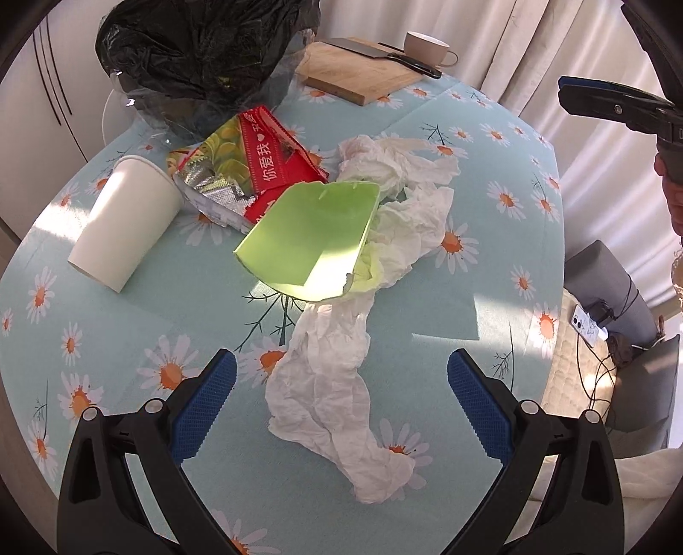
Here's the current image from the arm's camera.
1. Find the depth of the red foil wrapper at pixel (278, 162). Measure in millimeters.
191 mm
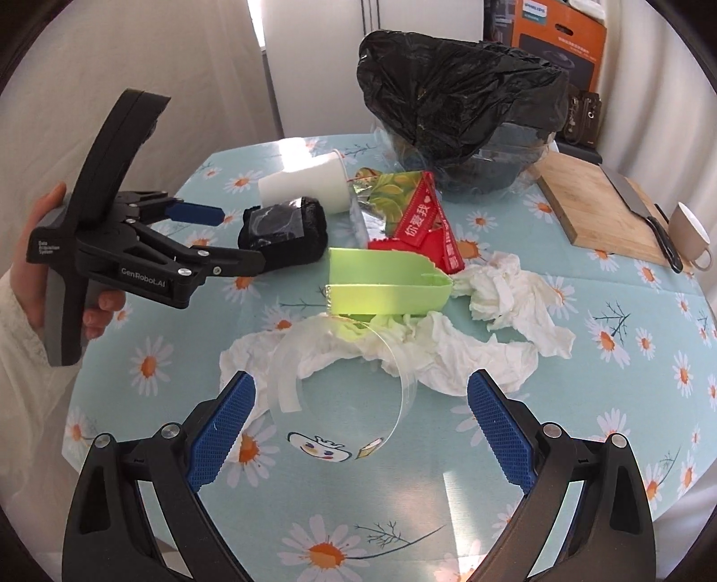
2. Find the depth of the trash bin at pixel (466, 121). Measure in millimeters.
187 mm
